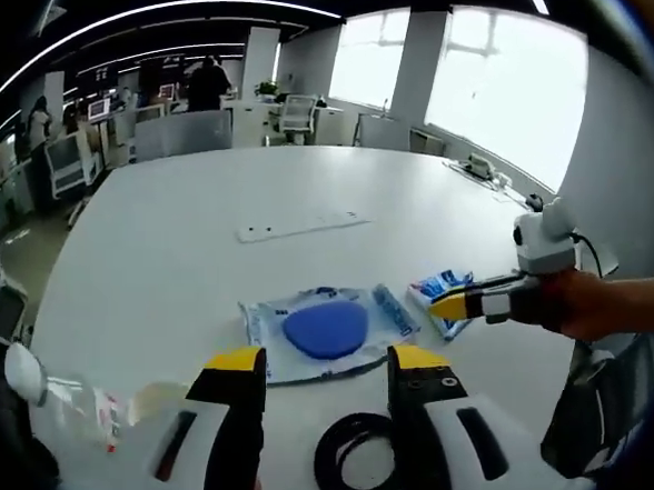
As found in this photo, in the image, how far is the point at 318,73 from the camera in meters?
3.933

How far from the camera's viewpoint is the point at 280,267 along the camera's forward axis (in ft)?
1.179

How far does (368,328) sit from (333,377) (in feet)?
0.260

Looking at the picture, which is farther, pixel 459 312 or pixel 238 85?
pixel 238 85

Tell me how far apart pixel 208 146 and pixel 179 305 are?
31.64 inches

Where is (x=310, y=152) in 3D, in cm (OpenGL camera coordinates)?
(-6.4, 36.7, -88.3)

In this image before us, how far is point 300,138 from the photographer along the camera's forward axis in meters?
3.173

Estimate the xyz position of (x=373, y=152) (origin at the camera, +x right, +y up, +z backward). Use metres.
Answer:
(0.223, 0.446, -1.060)

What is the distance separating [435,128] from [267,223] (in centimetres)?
267.0

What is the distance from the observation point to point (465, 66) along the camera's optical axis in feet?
5.634

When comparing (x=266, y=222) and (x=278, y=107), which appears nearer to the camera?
(x=266, y=222)

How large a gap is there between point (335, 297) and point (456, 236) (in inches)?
15.74

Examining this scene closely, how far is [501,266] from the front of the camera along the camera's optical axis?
1.527 ft

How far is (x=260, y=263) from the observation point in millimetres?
357

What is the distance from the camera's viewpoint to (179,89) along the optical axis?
2.058 metres

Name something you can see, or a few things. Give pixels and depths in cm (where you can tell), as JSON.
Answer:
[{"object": "long white strip", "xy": [301, 225], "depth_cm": 45.9}, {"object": "black coiled cable", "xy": [354, 461]}, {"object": "clear plastic pouch", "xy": [323, 330]}, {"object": "white table", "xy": [165, 237], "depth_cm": 36.3}, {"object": "paper cup", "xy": [156, 401]}, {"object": "water bottle", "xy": [59, 395]}]

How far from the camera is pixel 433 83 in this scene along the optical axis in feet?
6.959

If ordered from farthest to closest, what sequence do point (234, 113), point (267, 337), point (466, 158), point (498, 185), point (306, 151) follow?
1. point (234, 113)
2. point (466, 158)
3. point (498, 185)
4. point (306, 151)
5. point (267, 337)
